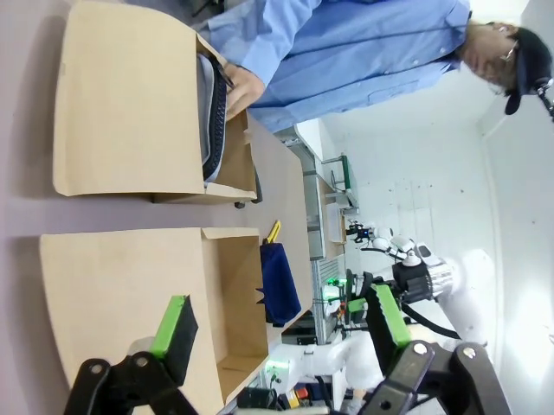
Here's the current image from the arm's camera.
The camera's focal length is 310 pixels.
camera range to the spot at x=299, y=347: 1.04 meters
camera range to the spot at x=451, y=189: 3.07 meters
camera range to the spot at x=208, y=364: 0.35 meters
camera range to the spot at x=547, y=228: 2.03 meters
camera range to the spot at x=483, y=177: 2.96 meters
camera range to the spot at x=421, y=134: 3.18 meters
